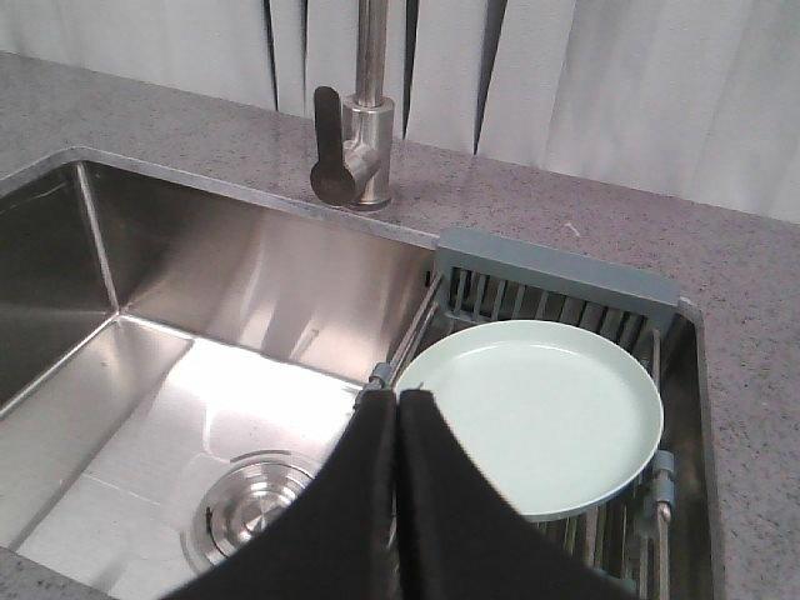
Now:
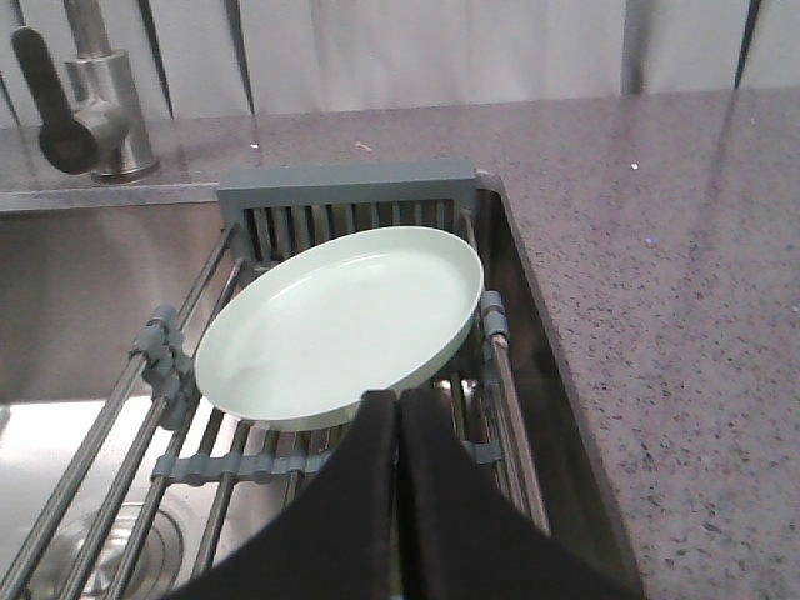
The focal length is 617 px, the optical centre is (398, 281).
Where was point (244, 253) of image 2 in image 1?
[441, 299]
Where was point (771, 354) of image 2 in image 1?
out of view
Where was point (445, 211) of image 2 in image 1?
[635, 322]
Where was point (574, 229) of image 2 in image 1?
[763, 409]
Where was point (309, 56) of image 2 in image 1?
[544, 118]
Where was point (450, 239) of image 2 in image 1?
[637, 369]
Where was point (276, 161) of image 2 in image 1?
[490, 223]
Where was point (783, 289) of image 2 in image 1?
out of view
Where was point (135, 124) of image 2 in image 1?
[383, 165]
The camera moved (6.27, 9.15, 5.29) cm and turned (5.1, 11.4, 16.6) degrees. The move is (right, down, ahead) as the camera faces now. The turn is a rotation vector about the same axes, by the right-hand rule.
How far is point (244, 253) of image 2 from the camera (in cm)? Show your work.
Same point in image 1: (441, 299)
Lens distortion: small
With the camera's turn undone = (441, 299) rotated by (-5.1, -11.4, -16.6) degrees = (331, 359)
Shift in y = 359 − 253 = 106 px
Pixels from centre = 359 − 281 = 78 px
Depth = (focal length × move down − pixels from centre × move ahead) ÷ shift = (617 × 9.15 − 78 × 5.29) ÷ 106 = (5645.55 − 412.62) ÷ 106 = 5232.93 ÷ 106 = 49.4 cm
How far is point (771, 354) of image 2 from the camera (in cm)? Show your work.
Same point in image 1: out of view, so can't triangulate
Estimated depth ≈ 26.0 cm
